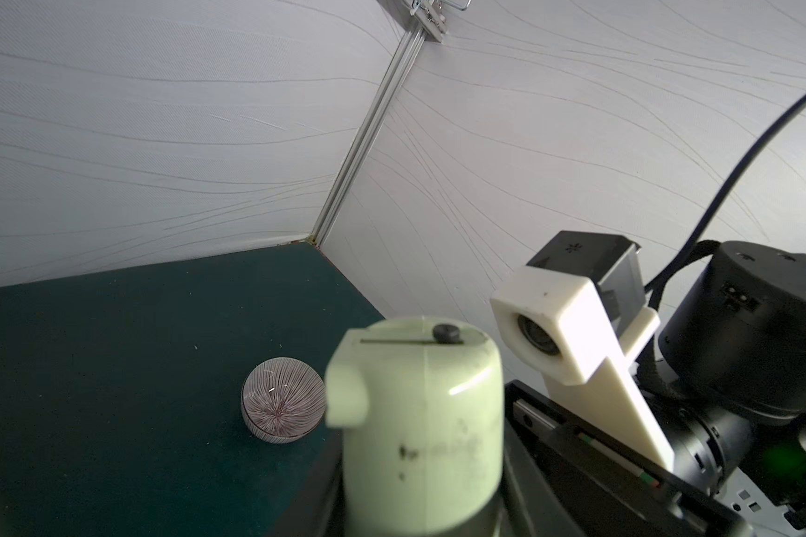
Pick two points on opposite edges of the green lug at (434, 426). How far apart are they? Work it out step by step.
Physical span ≈ 3.6 cm
Edge pixels: (342, 432), (503, 423)
Span in pixels = sqrt((503 - 342)^2 + (432 - 423)^2) = 161 px
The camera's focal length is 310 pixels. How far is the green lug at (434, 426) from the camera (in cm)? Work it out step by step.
Depth = focal length * physical span / span in pixels = 310 * 3.6 / 161 = 6.9 cm
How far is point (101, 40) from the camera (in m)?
0.34
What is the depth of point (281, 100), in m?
0.56
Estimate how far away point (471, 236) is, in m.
0.71
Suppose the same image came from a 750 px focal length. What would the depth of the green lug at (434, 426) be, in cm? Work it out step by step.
Depth = focal length * physical span / span in pixels = 750 * 3.6 / 161 = 16.8 cm
